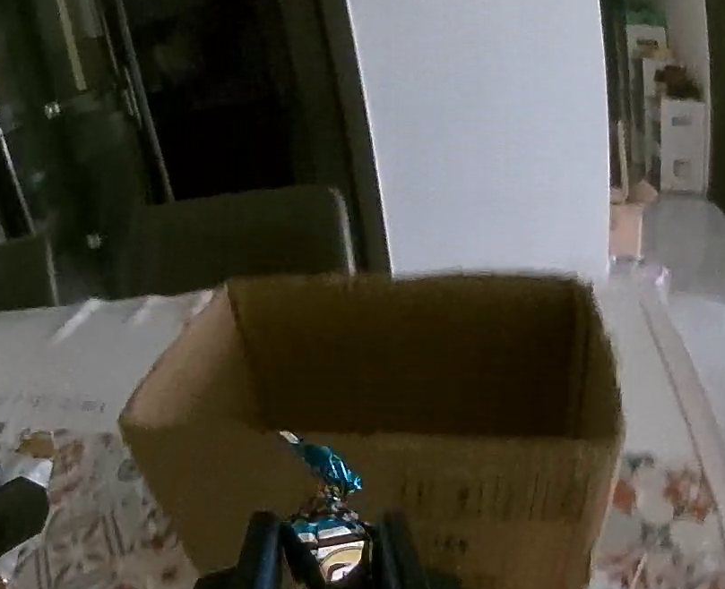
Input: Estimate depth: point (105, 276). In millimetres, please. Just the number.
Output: 1881
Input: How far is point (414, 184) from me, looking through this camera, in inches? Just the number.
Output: 54.5
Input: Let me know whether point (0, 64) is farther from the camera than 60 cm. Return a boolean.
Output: True
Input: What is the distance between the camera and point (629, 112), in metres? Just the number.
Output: 3.358
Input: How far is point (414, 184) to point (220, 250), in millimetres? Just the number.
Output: 727
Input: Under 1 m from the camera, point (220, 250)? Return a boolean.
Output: True
